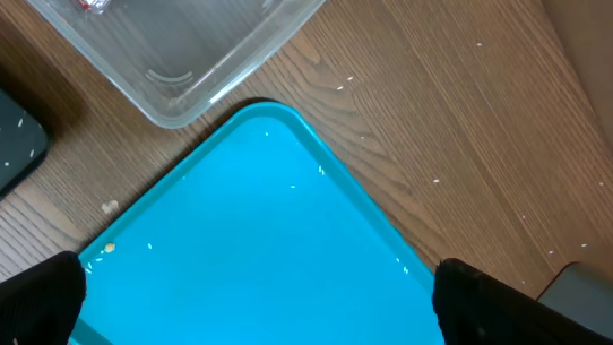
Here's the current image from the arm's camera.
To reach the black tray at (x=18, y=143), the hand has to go left.
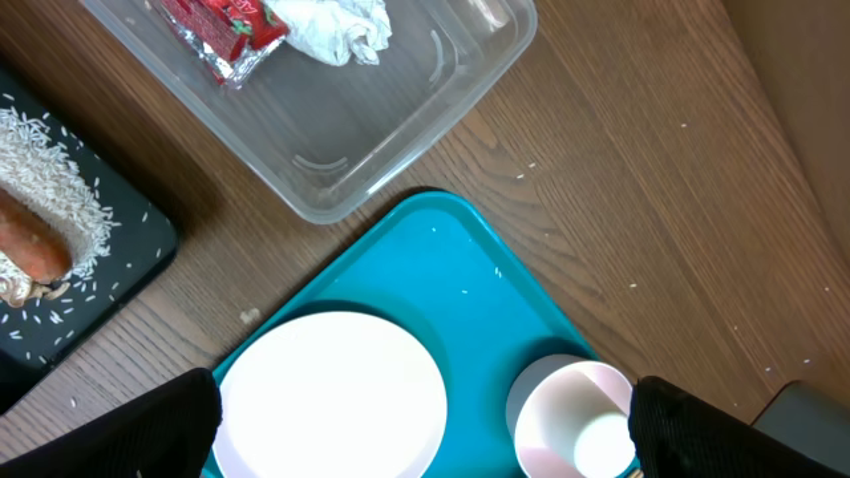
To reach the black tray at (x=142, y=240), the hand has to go left.
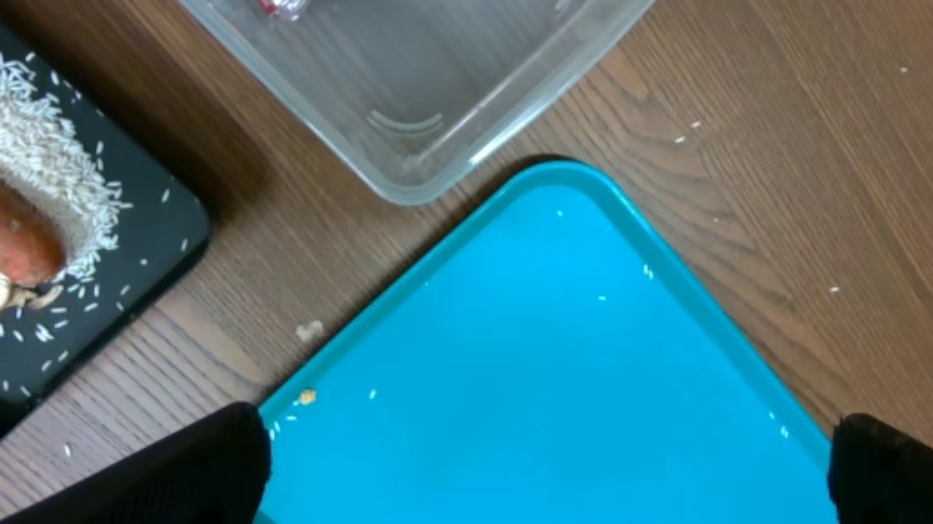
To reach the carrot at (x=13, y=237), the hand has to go left.
